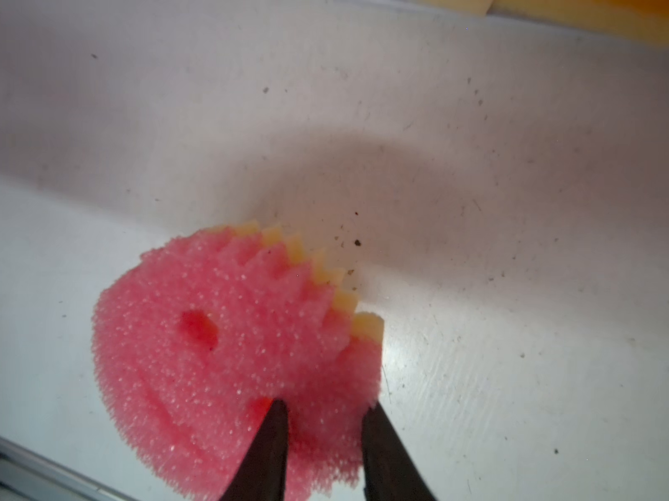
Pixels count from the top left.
The surface at 544,313 has a depth from the camera of 16 centimetres.
From the viewpoint of this photo, the surface at 462,73 is 14 centimetres away.
Between the surface at 425,231 and the surface at 153,255, the more distant from the lens is the surface at 425,231.
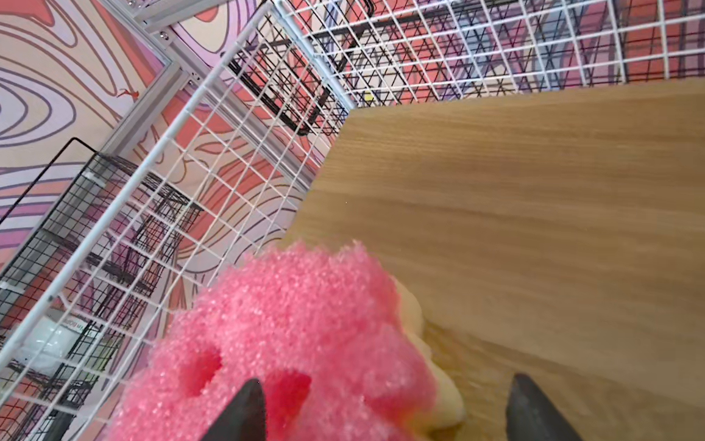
The surface at 19,175 has a depth from the camera of 58 centimetres.
From the viewpoint of this photo, the surface at 638,102 is 13 centimetres away.
Between the surface at 75,50 and the surface at 398,168, the more distant from the lens is the surface at 75,50.
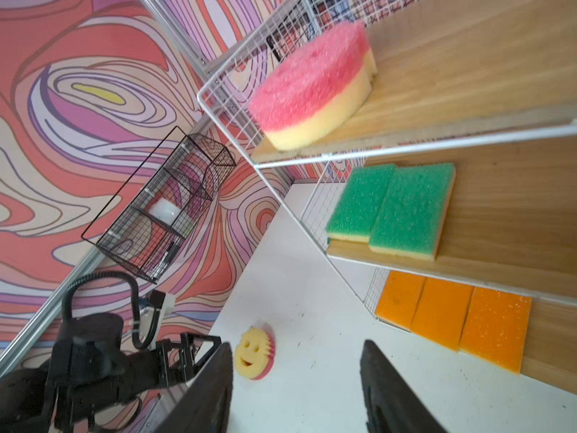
The surface at 438,185 has a depth from the camera of 28 centimetres.
From the viewpoint of this photo, the surface at 189,58 is 72 centimetres away.
Between the surface at 251,245 and the surface at 60,30, the more distant from the lens is the surface at 251,245.
